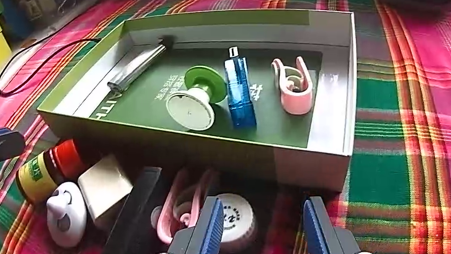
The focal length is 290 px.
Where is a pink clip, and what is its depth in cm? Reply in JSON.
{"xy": [294, 82], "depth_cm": 19.9}
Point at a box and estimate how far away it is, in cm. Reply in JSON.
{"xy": [289, 149], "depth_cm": 13.5}
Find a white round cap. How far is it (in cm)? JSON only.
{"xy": [240, 225], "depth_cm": 12.9}
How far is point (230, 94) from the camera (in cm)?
18.2
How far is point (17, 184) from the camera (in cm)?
14.4
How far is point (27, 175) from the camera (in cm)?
14.8
